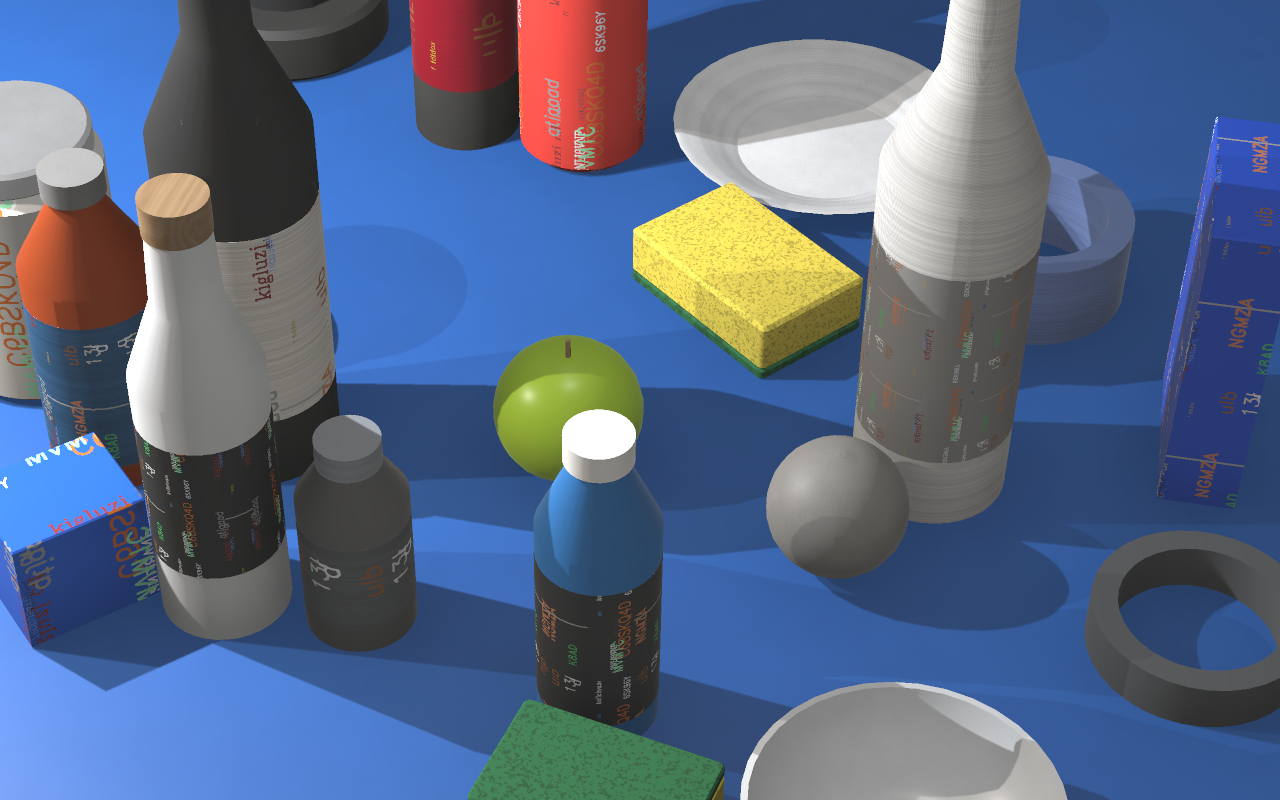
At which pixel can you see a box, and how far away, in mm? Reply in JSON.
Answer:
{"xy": [71, 540], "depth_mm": 1105}

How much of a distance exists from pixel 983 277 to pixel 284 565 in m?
0.342

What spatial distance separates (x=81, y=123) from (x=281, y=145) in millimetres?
149

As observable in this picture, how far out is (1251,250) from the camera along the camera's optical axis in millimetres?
1106

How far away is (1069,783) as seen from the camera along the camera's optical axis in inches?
42.50

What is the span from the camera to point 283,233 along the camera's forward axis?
3.677 feet

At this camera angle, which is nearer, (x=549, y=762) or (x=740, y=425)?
(x=549, y=762)

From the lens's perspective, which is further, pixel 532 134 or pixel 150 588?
pixel 532 134

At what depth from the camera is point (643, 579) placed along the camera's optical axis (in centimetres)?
103.0

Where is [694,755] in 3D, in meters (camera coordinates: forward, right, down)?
(1.047, 0.023, 0.150)

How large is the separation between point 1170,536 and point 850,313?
221 millimetres

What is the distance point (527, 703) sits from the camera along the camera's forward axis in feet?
3.501

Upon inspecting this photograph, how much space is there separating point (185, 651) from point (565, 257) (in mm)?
335

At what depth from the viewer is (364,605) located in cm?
111.1

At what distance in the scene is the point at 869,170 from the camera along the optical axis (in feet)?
4.610

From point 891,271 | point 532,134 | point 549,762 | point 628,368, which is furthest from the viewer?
point 532,134

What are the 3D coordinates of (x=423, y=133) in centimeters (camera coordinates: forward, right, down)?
(142.9, -12.4, -15.3)

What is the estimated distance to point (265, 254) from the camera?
3.680 ft
